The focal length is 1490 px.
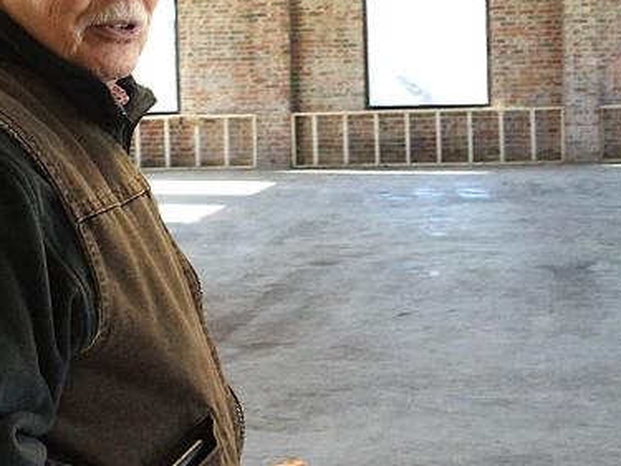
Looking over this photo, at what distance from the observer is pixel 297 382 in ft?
24.7

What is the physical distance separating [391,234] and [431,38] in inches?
340

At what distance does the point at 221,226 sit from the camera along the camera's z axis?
1432cm

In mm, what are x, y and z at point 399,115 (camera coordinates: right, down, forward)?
(1285, -1689, 21392)

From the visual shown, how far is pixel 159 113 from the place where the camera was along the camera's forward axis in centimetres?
2204

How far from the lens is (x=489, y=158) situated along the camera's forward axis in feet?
69.7

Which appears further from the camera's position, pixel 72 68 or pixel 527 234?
pixel 527 234

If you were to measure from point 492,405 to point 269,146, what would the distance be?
1517cm

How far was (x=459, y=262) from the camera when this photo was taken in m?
11.3

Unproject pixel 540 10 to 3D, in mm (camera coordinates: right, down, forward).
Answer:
(3264, -3150, 20971)

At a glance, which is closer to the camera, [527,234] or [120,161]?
[120,161]

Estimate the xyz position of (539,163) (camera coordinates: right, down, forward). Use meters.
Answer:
(3.19, -0.97, 20.68)

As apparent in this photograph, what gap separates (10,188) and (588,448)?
487cm

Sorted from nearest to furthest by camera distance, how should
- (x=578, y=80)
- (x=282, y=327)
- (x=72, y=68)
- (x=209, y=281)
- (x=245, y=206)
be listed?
1. (x=72, y=68)
2. (x=282, y=327)
3. (x=209, y=281)
4. (x=245, y=206)
5. (x=578, y=80)

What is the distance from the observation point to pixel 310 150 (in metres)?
21.8

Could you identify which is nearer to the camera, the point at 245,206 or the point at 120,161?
the point at 120,161

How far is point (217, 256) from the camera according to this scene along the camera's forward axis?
12.2m

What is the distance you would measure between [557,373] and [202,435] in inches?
233

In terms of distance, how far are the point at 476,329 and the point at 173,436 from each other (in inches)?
282

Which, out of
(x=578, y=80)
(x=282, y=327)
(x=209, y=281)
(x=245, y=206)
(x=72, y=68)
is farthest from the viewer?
(x=578, y=80)

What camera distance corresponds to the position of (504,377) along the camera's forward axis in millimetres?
7387

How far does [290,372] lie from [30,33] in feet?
20.3

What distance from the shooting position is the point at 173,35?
22177 millimetres
